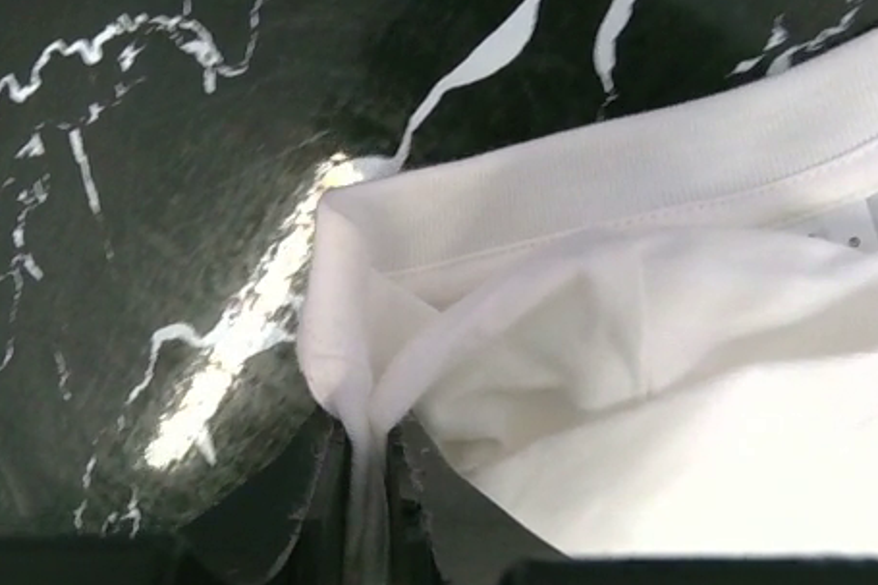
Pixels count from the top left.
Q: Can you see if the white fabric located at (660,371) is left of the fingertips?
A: no
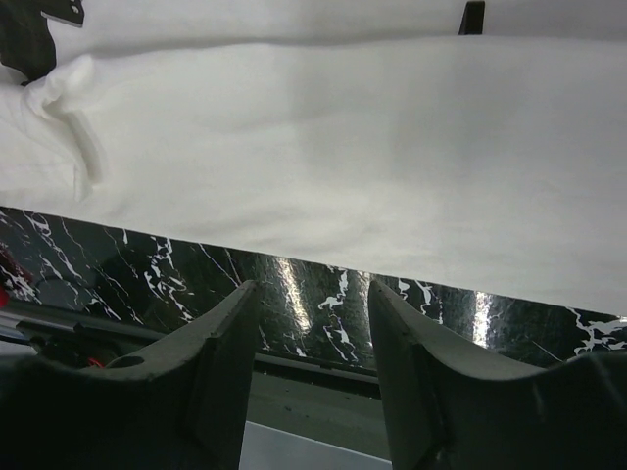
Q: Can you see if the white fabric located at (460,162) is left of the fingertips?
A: no
